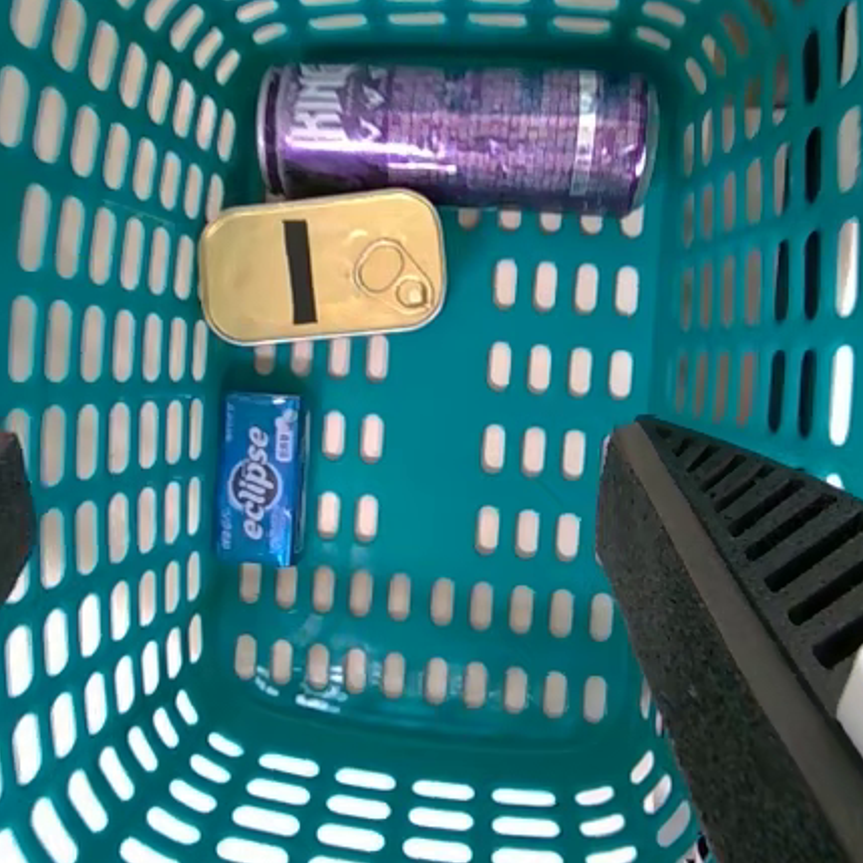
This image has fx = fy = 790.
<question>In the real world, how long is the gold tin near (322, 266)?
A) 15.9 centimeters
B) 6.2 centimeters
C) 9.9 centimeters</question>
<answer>C)</answer>
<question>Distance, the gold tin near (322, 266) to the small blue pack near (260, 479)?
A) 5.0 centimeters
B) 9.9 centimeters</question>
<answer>B)</answer>
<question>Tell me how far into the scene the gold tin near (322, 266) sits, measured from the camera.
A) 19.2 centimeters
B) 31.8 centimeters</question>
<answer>B)</answer>
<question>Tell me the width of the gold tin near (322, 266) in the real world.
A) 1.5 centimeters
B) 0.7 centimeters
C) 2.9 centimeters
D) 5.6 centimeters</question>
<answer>D)</answer>
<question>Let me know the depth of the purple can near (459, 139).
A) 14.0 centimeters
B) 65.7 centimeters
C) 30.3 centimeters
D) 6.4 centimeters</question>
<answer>C)</answer>
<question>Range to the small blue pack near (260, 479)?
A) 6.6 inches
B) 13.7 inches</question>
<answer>B)</answer>
